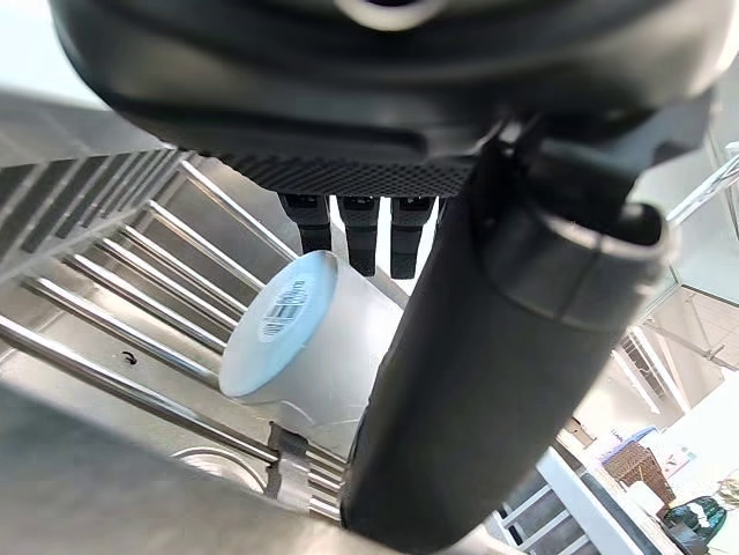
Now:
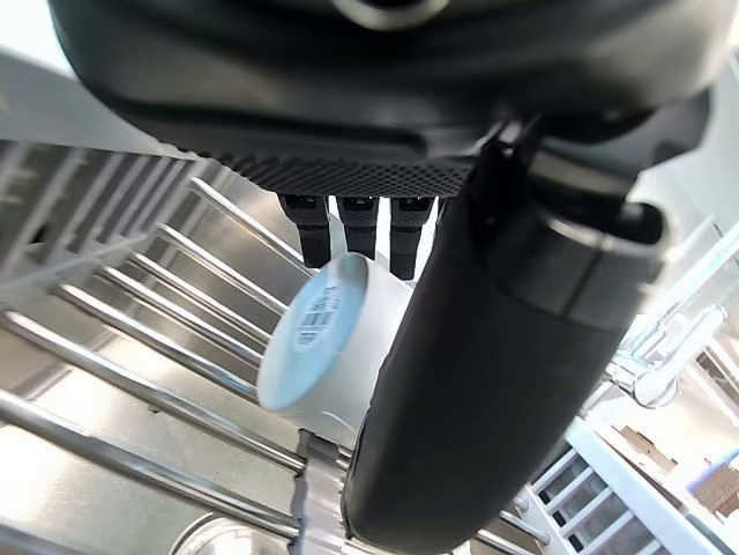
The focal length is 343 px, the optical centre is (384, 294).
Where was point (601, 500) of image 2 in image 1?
hidden
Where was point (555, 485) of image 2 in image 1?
hidden
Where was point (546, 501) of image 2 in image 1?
hidden
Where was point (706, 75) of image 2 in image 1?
on the gripper
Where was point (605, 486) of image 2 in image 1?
hidden
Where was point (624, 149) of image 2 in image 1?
on the gripper
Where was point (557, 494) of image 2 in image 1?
hidden
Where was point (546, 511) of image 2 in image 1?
hidden
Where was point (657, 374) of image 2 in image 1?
hidden
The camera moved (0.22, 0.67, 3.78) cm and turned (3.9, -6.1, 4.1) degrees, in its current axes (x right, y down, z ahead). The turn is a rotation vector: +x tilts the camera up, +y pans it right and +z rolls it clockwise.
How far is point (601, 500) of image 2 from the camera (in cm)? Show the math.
Same point in image 1: hidden, so can't triangulate
Depth: about 24.4 cm
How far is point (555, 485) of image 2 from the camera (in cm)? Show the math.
Same point in image 1: hidden, so can't triangulate
Depth: about 27.2 cm
